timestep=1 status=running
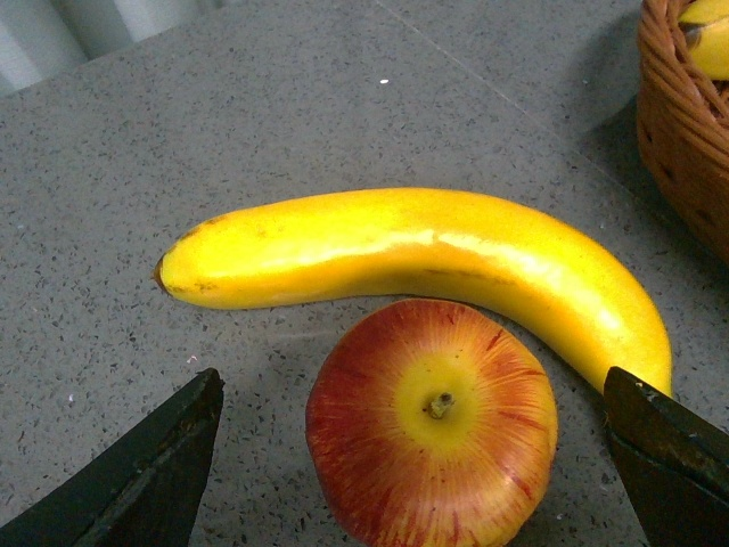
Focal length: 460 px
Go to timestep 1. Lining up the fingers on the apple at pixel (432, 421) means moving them 7mm right and 13mm down.
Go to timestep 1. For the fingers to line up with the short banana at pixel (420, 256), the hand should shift 11mm right.
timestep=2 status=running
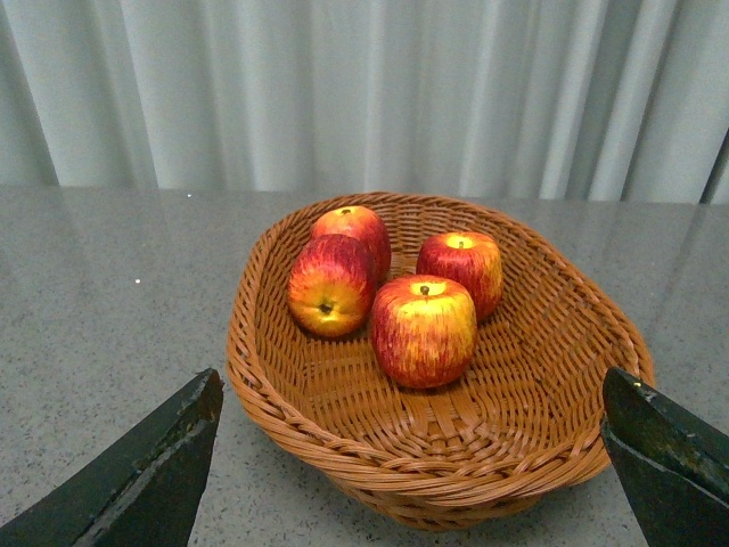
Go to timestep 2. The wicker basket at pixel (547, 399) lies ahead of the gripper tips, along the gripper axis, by 133mm.
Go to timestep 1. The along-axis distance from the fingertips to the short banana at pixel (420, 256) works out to 68mm.
